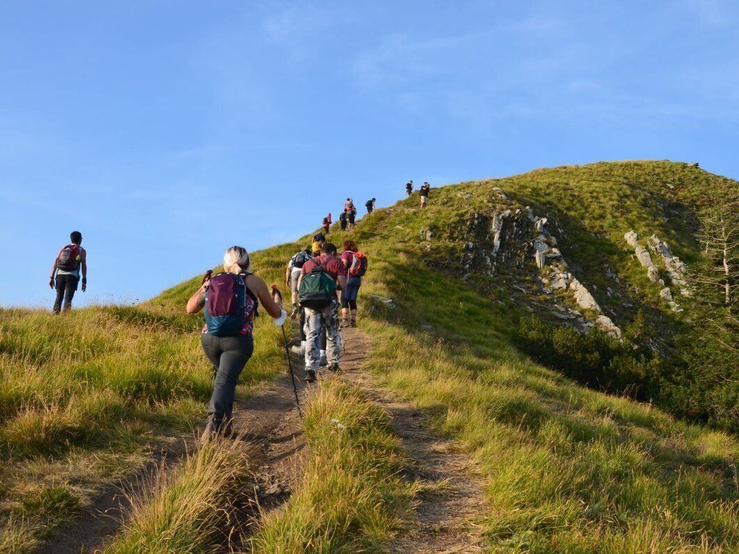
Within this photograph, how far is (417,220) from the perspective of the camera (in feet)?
120

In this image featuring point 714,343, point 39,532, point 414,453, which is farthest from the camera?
point 714,343

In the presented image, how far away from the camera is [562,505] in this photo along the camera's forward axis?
446 cm

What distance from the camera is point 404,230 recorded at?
3519 cm

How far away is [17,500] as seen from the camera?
404cm

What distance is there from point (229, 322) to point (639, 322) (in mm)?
24669

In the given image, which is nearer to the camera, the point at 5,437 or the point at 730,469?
the point at 5,437

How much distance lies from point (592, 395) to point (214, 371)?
9758mm

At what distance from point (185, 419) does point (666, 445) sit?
8.79 m

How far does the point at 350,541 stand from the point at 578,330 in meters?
24.1

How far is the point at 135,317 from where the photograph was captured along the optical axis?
13673 mm

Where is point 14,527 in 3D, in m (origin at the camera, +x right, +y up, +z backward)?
(-2.41, -1.70, -3.56)

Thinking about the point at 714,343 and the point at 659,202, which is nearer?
the point at 714,343

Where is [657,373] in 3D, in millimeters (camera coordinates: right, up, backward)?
(10777, -3622, -20545)

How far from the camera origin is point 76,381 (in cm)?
668

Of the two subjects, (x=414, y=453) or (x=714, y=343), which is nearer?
(x=414, y=453)

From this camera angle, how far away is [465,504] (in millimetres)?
4782

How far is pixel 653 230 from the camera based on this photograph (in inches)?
1523

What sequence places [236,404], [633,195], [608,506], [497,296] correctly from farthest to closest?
[633,195]
[497,296]
[236,404]
[608,506]

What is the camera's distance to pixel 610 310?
95.3 ft

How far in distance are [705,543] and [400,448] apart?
2767mm

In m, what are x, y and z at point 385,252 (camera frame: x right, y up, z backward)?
(0.86, 1.35, -29.52)

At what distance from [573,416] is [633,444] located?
2.25m
